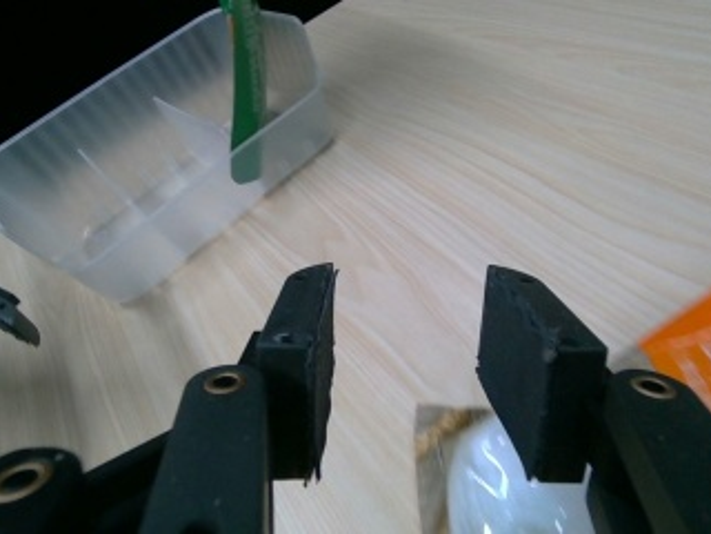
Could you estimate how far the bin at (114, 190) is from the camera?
It's 419 millimeters away.
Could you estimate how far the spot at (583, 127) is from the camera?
It's 310 millimeters away.
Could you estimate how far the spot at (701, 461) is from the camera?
It's 53 millimeters away.
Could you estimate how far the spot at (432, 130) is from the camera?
It's 362 millimeters away.
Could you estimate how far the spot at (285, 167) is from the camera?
It's 372 millimeters away.
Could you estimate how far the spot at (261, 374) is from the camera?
It's 71 millimeters away.
